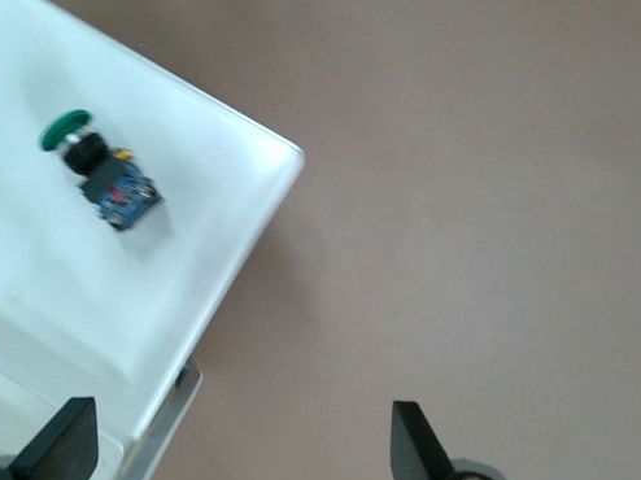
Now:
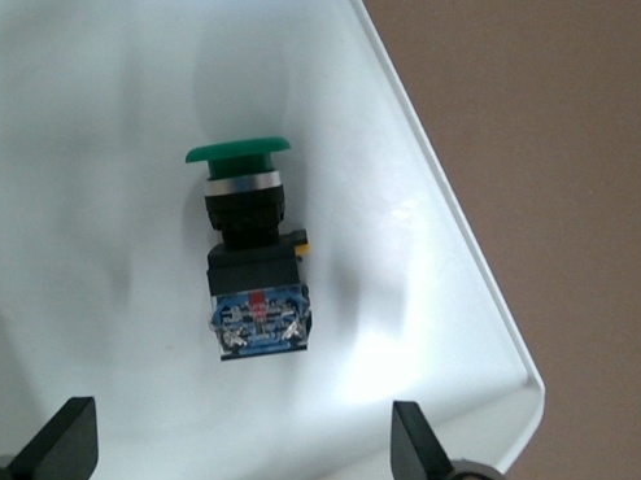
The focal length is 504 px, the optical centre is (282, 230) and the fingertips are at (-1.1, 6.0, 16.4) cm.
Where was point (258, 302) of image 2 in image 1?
[116, 192]
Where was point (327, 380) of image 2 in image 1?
[194, 208]
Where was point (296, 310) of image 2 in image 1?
[135, 184]
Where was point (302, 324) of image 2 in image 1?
[144, 188]
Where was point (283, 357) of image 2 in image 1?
[154, 212]
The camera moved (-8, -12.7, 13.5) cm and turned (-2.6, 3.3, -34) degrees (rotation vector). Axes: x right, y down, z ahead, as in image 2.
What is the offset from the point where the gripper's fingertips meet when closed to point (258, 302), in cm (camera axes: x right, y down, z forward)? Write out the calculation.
Match in image 1: (116, 192)
Lens distortion: small
Corrected for the turn = (116, 192) rotated by (2.6, -3.3, 34) degrees = (141, 72)
Shift in y = 72 - 302 = -230 px
Pixels from centre = 72 - 230 = -158 px
Depth = (focal length * move down - pixels from centre * move ahead) / shift = (504 * (-12.7) - (-158) * 13.5) / (-230) = (-6400.8 - (-2133)) / (-230) = -4267.8 / (-230) = 18.6 cm
Right of the camera = (x - centre x) * depth / focal length = (258 - 282) * 18.6 / 504 = -0.9 cm
Down from the camera = (y - centre y) * depth / focal length = (302 - 230) * 18.6 / 504 = 2.7 cm
Offset = (right, down, depth) - fingertips = (-0.9, 2.7, 18.6) - (-1.1, 6.0, 16.4) = (0.2, -3.3, 2.2) cm
Between the fingers? no
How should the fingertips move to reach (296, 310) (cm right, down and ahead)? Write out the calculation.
Match in image 1: (135, 184)
Lens distortion: small
Corrected for the turn = (135, 184) rotated by (2.6, -3.3, 34) degrees = (162, 76)
Shift in y = 76 - 310 = -234 px
Pixels from centre = 76 - 230 = -154 px
Depth = (focal length * move down - pixels from centre * move ahead) / shift = (504 * (-12.7) - (-154) * 13.5) / (-234) = (-6400.8 - (-2079)) / (-234) = -4321.8 / (-234) = 18.5 cm
Right of the camera = (x - centre x) * depth / focal length = (296 - 282) * 18.5 / 504 = 0.5 cm
Down from the camera = (y - centre y) * depth / focal length = (310 - 230) * 18.5 / 504 = 2.9 cm
Offset = (right, down, depth) - fingertips = (0.5, 2.9, 18.5) - (-1.1, 6.0, 16.4) = (1.6, -3.1, 2.1) cm
Between the fingers? no
